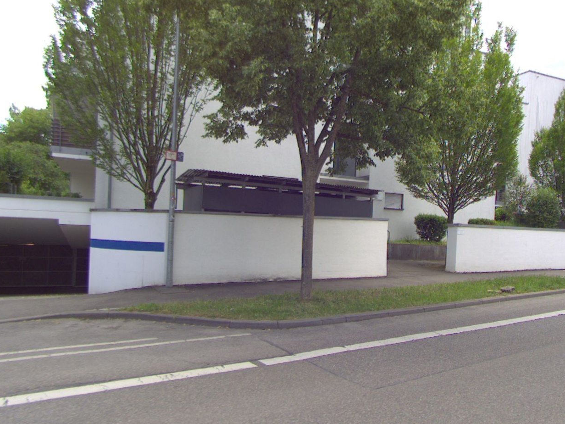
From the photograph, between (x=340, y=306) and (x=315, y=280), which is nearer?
(x=340, y=306)

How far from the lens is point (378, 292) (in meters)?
9.70

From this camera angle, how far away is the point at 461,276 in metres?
12.8

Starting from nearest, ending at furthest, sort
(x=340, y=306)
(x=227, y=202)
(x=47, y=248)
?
(x=340, y=306)
(x=227, y=202)
(x=47, y=248)

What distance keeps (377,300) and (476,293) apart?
290 cm

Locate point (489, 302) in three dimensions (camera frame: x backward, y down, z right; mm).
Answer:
(-9541, 1885, 4521)

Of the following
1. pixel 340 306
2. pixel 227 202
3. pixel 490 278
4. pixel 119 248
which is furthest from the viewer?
pixel 490 278

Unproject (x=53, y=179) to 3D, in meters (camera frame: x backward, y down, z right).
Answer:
(-36.67, -2.43, -17.83)

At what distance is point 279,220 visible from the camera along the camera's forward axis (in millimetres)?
11748

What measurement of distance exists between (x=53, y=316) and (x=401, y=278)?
870 cm

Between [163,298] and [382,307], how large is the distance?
421 centimetres

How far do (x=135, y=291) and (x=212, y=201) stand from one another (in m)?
2.88

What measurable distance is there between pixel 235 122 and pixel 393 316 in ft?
14.8

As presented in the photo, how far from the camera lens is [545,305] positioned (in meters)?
9.36

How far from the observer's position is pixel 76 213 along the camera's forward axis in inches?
572

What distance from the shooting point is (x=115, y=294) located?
29.6 ft

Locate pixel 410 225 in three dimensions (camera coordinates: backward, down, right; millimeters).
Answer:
(-21393, 625, 6150)

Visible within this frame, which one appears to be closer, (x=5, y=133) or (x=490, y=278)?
(x=490, y=278)

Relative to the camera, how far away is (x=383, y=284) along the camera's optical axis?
36.5 ft

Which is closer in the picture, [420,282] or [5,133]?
[420,282]

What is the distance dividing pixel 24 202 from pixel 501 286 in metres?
13.7

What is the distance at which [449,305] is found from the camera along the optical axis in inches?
354

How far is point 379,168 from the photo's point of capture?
20.8 metres
